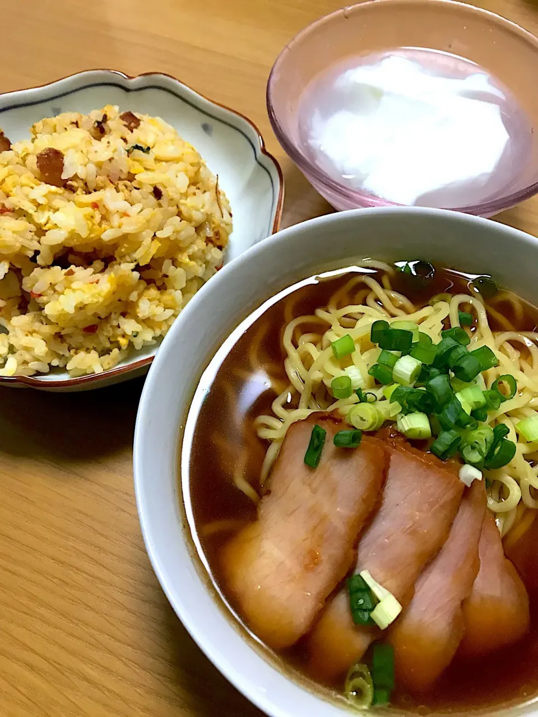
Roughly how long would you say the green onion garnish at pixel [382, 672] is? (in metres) I'd say 0.020 m.
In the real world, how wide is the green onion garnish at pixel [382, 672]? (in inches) Around 0.3 in, I'd say.
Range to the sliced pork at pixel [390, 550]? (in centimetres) Depth: 28.2 cm.
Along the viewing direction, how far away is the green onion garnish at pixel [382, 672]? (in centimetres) 28.1 cm or so.
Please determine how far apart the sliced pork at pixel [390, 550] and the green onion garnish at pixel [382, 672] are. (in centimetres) My estimate is 4.0 cm.
